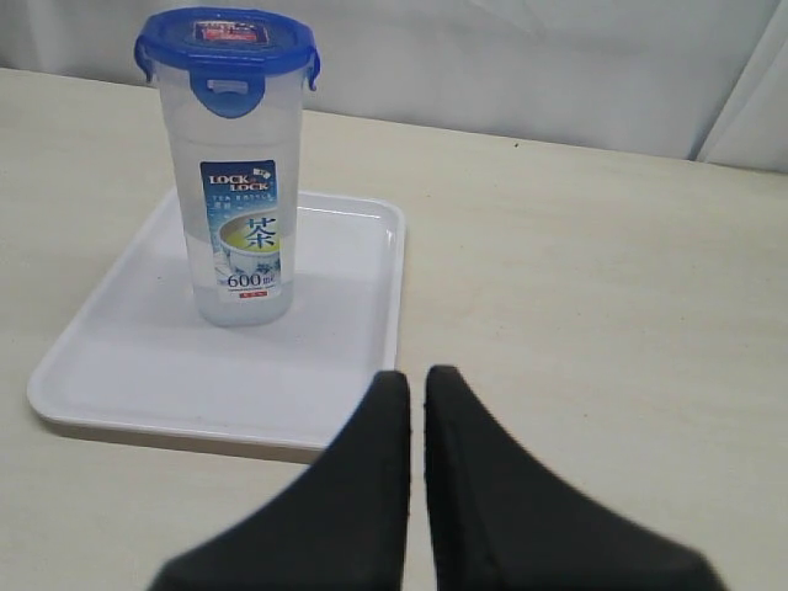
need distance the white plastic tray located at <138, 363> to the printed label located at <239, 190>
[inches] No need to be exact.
About 5 inches
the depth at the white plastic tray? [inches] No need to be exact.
About 14 inches
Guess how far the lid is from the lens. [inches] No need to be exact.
About 11 inches
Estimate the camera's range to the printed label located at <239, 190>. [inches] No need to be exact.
About 12 inches
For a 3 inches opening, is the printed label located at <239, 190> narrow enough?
Yes
